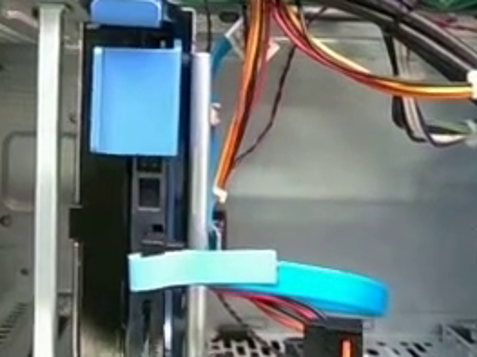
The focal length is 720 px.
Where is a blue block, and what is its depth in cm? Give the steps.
Pixel: (135, 84)
Edge pixels: (134, 154), (137, 49)
Size in pixels = √((137 - 134)² + (154 - 49)²) = 105 px
True size ≈ 2.5 cm
Depth = focal length · true size / size in pixels = 720 · 2.5 / 105 = 17.1 cm
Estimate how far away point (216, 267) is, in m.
0.167
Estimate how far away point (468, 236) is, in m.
0.338
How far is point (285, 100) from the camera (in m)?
0.334
